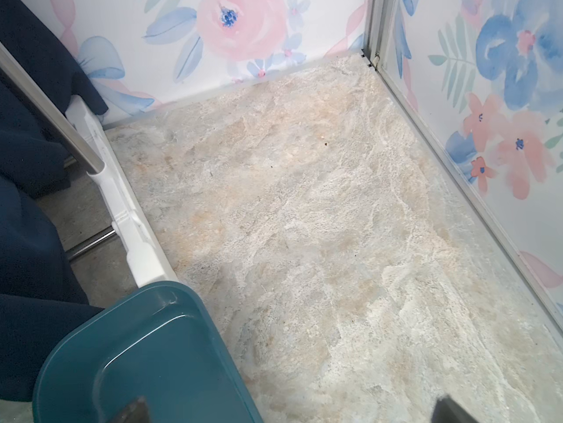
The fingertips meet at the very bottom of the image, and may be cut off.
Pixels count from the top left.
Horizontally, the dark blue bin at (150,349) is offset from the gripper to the left.
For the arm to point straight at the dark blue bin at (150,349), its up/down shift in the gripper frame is 156 mm down.
